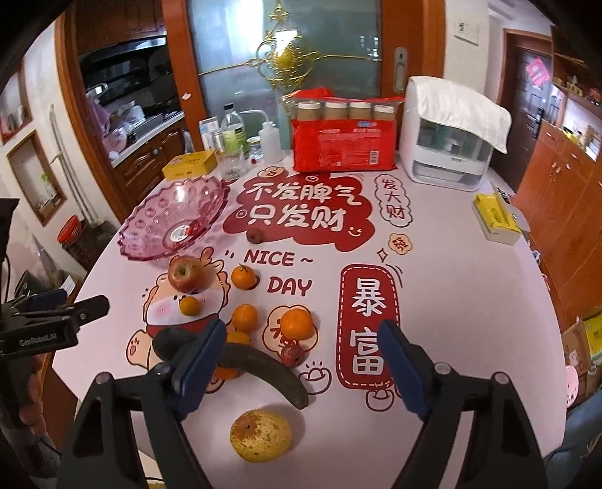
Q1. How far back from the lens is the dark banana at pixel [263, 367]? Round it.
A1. 0.26 m

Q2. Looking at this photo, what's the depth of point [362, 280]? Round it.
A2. 0.38 m

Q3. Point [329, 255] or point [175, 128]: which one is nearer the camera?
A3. point [329, 255]

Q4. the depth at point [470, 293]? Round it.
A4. 0.34 m

